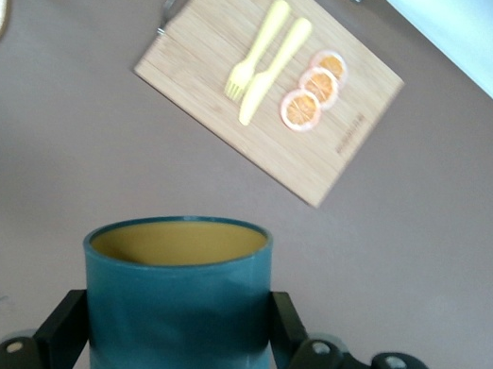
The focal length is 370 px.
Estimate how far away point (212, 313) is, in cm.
12.0
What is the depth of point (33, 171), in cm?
48.9
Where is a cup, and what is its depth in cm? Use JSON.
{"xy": [178, 284], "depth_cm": 11.6}
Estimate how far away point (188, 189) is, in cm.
52.7
